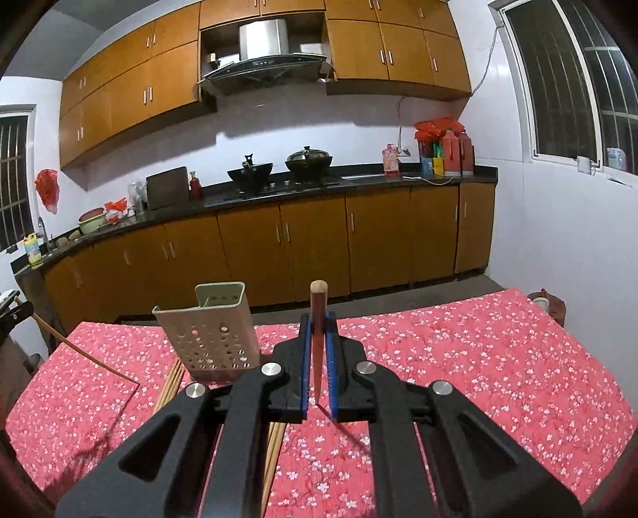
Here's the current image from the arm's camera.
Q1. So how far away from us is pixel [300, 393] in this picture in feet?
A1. 0.2 feet

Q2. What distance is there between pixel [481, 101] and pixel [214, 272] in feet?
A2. 7.6 feet

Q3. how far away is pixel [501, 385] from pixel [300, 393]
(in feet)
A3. 1.2 feet

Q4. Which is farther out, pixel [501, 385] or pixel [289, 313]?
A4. Pixel [289, 313]

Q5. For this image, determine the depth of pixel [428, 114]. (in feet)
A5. 5.6 feet

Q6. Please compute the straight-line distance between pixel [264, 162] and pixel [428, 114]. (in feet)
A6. 4.8 feet

